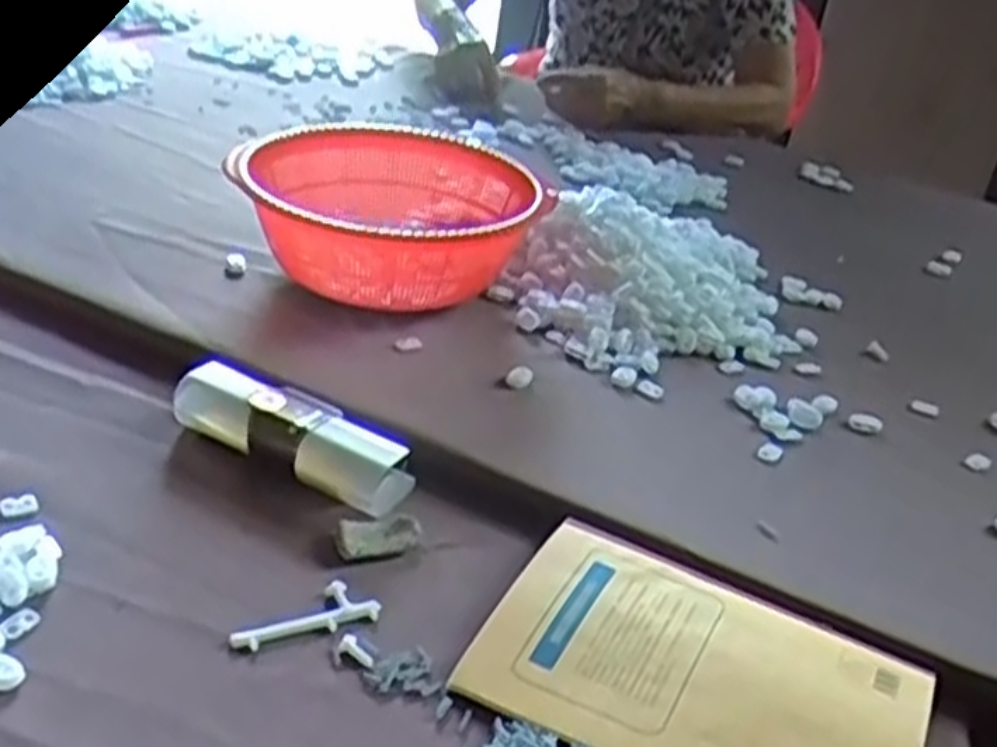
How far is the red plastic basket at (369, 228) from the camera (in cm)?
84.6
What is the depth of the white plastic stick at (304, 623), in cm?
53.1
